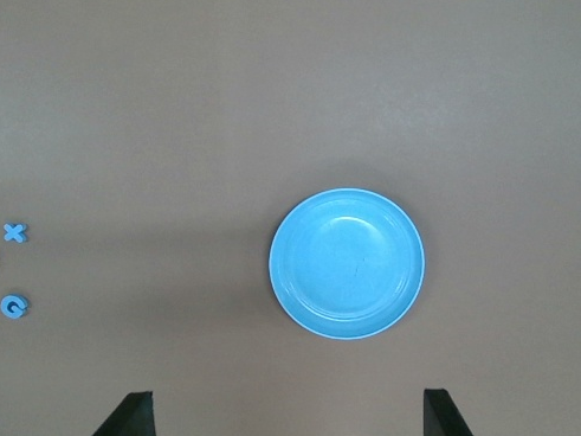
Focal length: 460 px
Q: How far laterally do the gripper fingers have to travel to be aligned with the blue plate at (x=346, y=262) in centimetres?
A: Right 5.1 centimetres
Q: How far ahead of the fingertips, along the approach axis, is the blue plate at (x=346, y=262) in centimetres?
A: Approximately 43.8 centimetres
